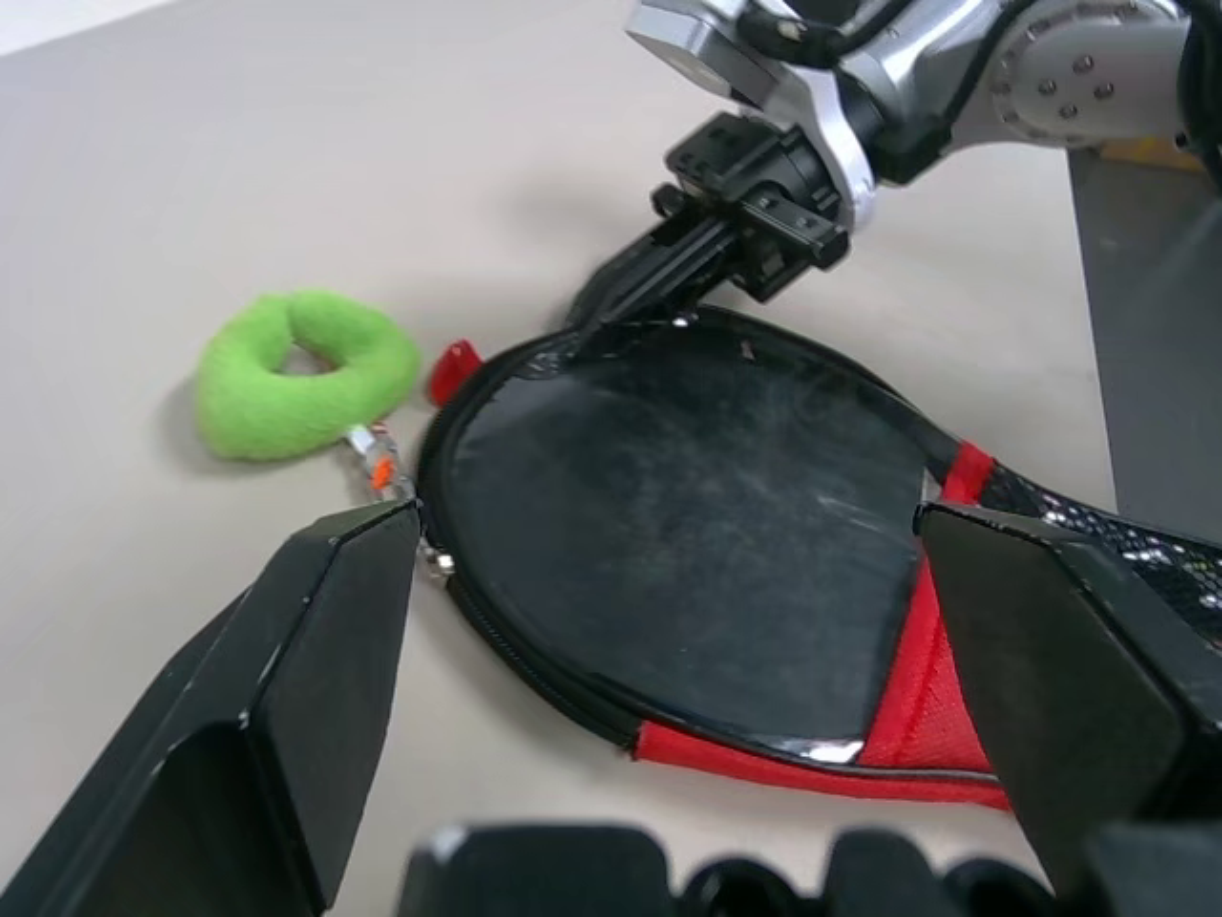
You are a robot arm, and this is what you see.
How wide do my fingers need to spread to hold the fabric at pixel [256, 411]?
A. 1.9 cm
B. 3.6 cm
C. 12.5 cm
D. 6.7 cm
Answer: D.
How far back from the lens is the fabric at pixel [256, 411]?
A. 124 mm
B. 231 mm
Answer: B.
